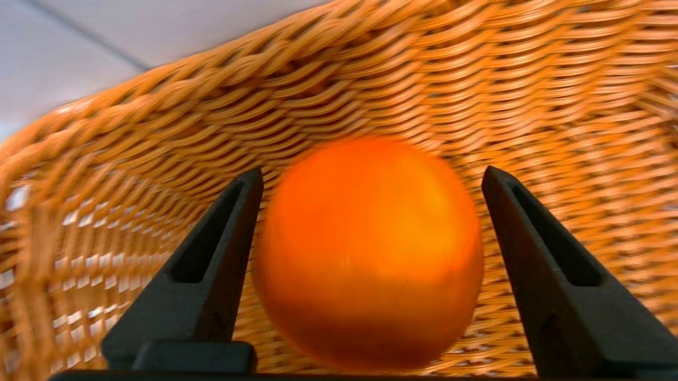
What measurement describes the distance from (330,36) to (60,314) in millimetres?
142

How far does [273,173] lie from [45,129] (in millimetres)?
87

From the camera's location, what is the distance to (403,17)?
4.11 inches

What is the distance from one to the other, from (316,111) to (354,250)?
64 millimetres

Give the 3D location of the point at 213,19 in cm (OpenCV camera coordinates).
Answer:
(-4.0, -5.5, 10.7)

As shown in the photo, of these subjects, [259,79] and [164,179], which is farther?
[164,179]

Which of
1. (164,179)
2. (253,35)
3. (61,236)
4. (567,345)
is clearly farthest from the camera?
(164,179)

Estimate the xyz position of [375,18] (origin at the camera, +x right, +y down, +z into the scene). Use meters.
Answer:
(0.010, -0.053, 0.104)

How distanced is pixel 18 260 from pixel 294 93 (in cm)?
11.6

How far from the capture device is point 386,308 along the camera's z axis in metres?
0.092

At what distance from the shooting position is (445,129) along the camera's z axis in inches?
5.89

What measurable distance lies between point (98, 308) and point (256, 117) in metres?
0.102

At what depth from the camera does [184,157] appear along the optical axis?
0.146 m

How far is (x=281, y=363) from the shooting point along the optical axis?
16.6 cm

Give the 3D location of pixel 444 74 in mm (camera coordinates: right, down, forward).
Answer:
(38, -44, 127)

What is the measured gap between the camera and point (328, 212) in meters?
0.097

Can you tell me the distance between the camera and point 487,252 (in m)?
0.154

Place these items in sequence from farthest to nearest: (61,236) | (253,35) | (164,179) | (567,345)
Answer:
1. (164,179)
2. (61,236)
3. (253,35)
4. (567,345)

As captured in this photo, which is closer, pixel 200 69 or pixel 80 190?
pixel 200 69

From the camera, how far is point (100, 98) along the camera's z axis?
117 millimetres

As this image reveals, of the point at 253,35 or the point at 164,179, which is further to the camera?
the point at 164,179

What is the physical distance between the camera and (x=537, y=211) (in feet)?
0.309

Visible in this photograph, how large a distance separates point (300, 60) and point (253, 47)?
0.015 m
